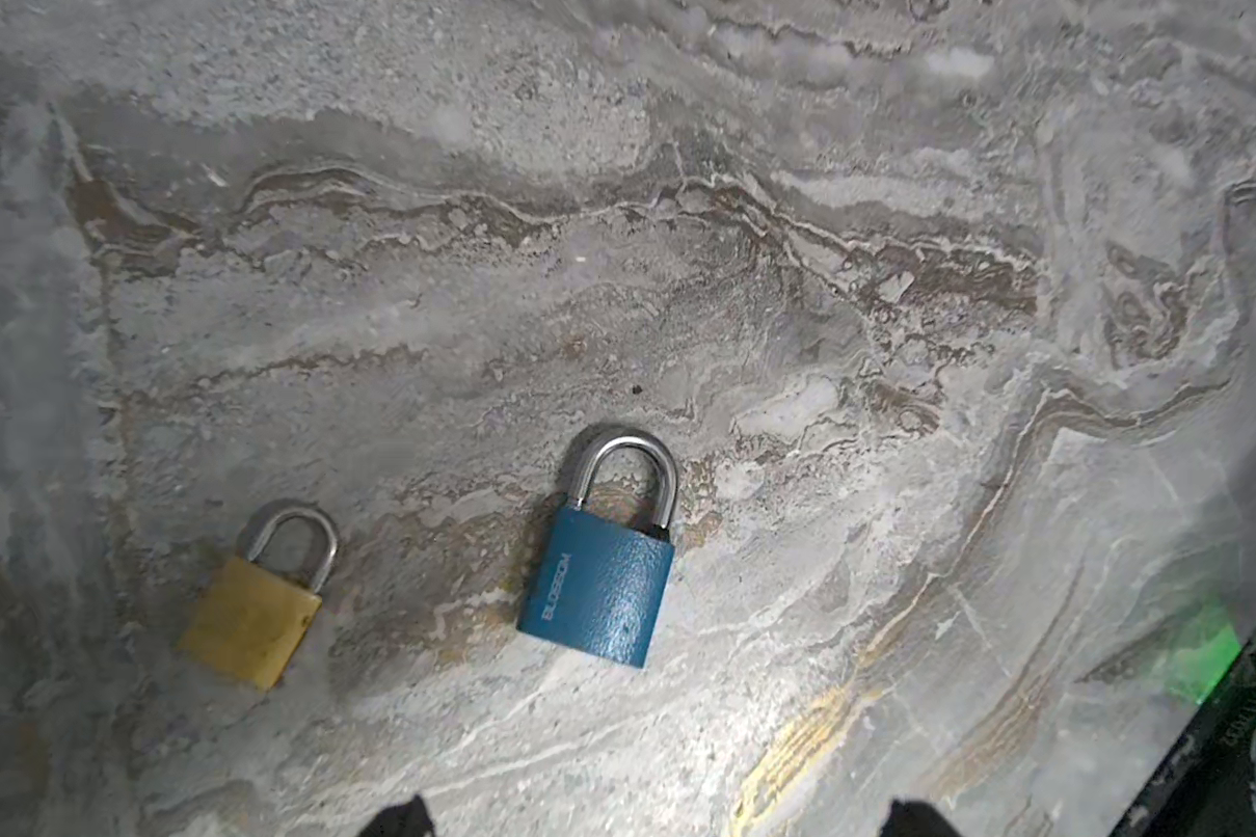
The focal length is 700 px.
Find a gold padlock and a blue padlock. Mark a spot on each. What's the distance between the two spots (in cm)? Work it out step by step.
Gold padlock: at (254, 617), depth ≈ 17.2 cm
Blue padlock: at (599, 583), depth ≈ 19.3 cm
Gap across the image ≈ 8.3 cm
Depth gap = 19.3 - 17.2 = 2.1 cm
Distance = √(gap across the image² + depth gap²) = √(8.3² + 2.1²) = 8.6 cm
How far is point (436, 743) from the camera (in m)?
0.190
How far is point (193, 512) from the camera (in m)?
0.181
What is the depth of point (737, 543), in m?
0.222
